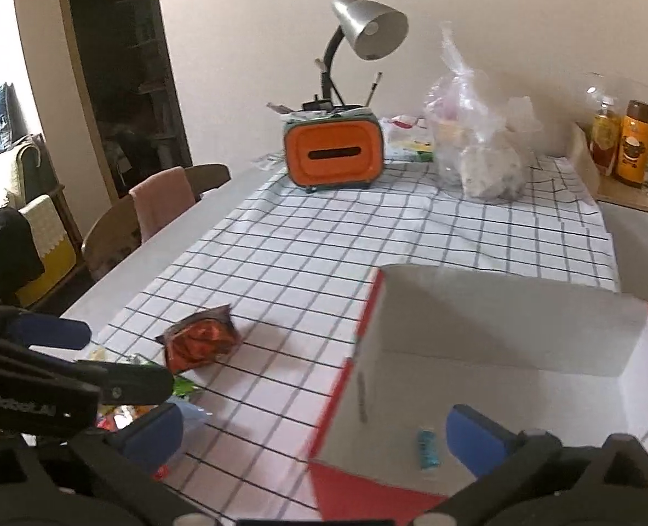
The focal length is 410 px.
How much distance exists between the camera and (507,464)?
7.0 cm

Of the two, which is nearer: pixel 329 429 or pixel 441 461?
pixel 329 429

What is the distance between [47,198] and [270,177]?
149.5 cm

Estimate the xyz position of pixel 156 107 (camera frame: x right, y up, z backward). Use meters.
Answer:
(-1.364, 1.327, -3.024)

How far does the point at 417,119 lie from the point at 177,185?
0.65 metres

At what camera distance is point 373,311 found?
34.0 cm

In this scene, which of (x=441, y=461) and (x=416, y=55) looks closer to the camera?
(x=441, y=461)

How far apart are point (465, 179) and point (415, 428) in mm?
510

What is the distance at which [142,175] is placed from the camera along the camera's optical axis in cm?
343.3

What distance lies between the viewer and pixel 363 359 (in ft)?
1.05

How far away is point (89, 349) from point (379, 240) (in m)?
0.46

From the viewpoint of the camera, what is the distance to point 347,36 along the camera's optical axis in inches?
30.64

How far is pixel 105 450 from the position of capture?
7.1 cm

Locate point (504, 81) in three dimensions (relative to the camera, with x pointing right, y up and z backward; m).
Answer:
(0.468, 0.487, -0.922)

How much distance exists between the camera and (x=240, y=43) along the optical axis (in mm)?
1136

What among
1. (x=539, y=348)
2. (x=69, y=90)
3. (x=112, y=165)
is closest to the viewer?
(x=539, y=348)

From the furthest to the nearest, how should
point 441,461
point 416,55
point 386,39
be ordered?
point 416,55 → point 386,39 → point 441,461

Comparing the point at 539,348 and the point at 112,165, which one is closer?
the point at 539,348

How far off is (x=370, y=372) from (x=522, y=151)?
1.822ft

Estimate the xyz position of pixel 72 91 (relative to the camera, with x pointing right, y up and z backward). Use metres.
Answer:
(-1.377, 1.004, -1.819)

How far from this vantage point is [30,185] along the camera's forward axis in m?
1.70

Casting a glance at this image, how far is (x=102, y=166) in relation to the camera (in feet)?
7.00

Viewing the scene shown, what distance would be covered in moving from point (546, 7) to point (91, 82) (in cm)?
318.2
